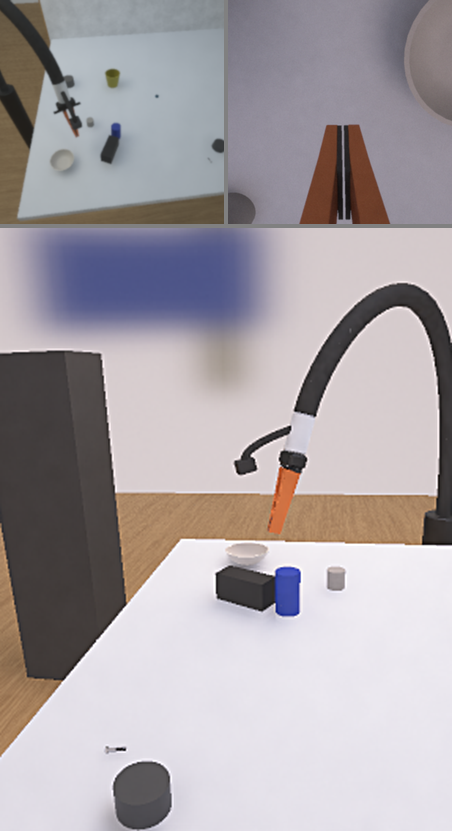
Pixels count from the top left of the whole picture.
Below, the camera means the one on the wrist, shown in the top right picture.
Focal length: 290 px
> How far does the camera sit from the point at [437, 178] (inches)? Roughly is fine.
8 inches.
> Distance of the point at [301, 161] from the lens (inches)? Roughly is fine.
8 inches.
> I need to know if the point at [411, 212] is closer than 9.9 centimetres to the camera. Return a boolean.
False
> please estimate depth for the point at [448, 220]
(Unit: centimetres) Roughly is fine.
22 centimetres.
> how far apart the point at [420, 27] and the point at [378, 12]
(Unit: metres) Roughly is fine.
0.03 metres.
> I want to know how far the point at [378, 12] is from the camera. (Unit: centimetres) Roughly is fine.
18 centimetres.
